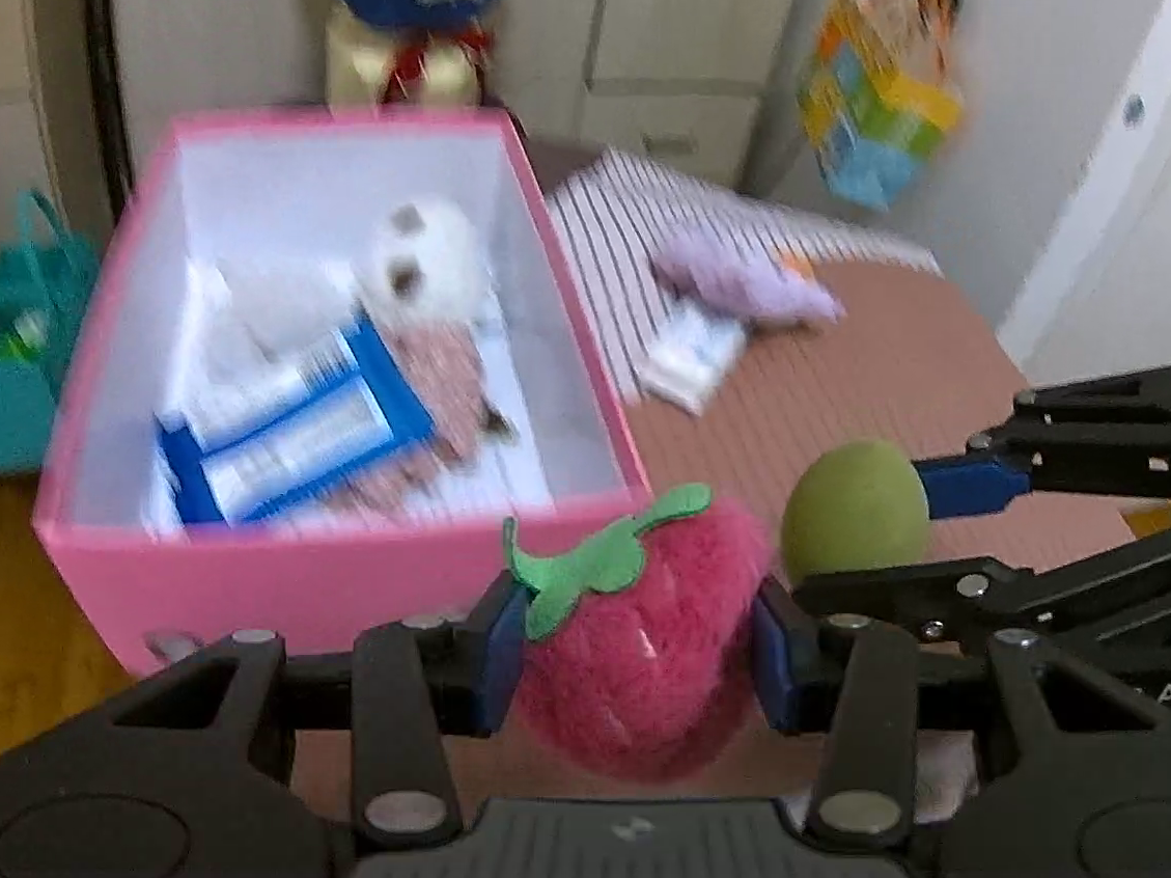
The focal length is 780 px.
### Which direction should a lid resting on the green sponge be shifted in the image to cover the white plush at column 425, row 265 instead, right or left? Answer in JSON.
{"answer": "left"}

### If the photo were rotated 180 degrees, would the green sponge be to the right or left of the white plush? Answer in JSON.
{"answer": "left"}

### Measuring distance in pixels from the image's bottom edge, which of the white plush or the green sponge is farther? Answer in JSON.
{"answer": "the white plush"}

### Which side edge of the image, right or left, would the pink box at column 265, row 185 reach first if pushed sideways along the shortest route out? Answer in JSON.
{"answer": "left"}

